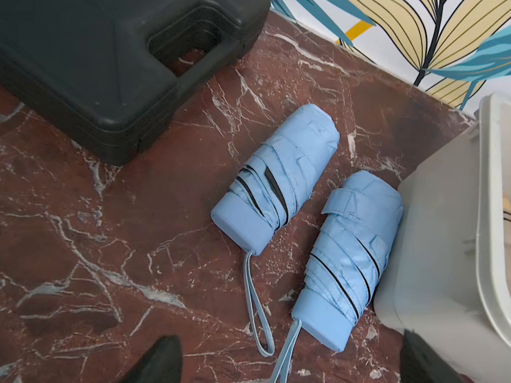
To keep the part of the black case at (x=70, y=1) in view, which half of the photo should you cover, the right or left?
right
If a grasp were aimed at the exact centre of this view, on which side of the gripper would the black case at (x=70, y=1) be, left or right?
left
